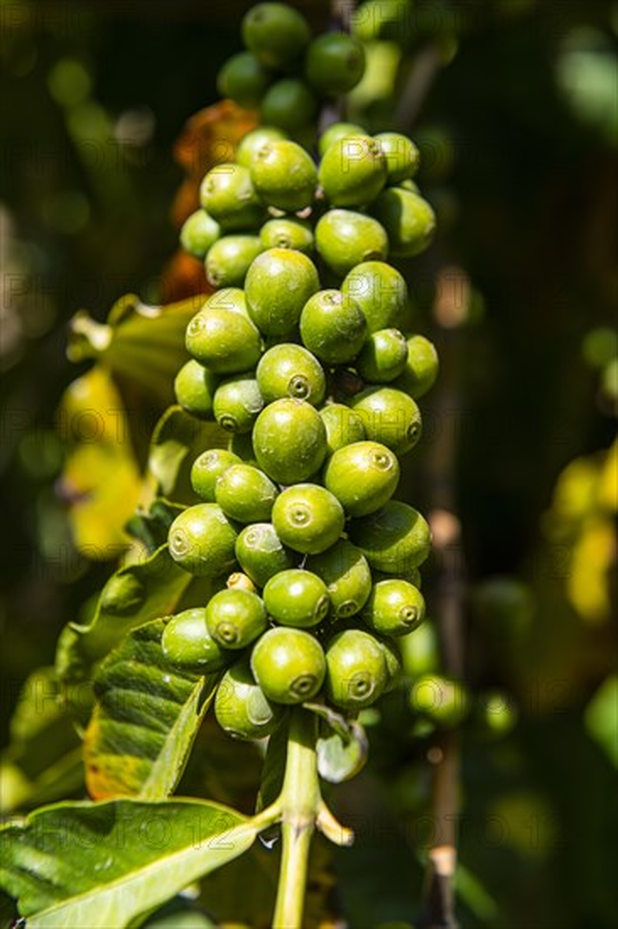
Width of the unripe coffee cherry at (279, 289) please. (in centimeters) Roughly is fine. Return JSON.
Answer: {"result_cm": 1}
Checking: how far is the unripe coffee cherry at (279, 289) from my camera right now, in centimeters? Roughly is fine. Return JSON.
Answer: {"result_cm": 28}
